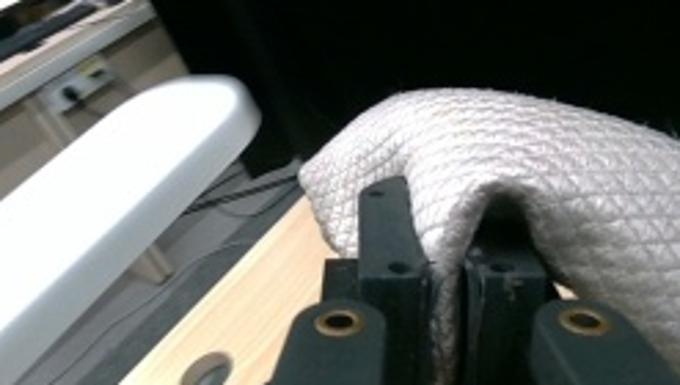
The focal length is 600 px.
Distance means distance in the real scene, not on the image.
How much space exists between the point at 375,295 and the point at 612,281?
35mm

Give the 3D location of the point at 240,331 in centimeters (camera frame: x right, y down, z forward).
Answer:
(-8.9, 12.7, 55.3)

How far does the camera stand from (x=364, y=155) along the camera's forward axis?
0.12 meters

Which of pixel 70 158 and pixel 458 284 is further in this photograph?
pixel 70 158

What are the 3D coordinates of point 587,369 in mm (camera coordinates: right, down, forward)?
(26, 19, 61)

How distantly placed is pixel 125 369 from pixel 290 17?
3.409ft

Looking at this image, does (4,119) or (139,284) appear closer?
(4,119)

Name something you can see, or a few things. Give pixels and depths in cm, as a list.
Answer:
- white quilted cloth (675,237): 8.3 cm

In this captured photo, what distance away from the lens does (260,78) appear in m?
1.59

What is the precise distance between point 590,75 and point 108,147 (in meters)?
1.22

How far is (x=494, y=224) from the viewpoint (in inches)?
3.63

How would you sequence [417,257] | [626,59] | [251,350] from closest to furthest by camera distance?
[417,257]
[251,350]
[626,59]

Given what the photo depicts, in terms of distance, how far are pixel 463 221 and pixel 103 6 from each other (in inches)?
75.38

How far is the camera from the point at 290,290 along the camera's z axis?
1.884 ft

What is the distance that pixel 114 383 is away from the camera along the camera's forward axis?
1.63m

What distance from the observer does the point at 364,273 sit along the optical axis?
78 millimetres

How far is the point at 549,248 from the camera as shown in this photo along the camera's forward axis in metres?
0.09

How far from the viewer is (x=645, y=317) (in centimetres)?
8.3
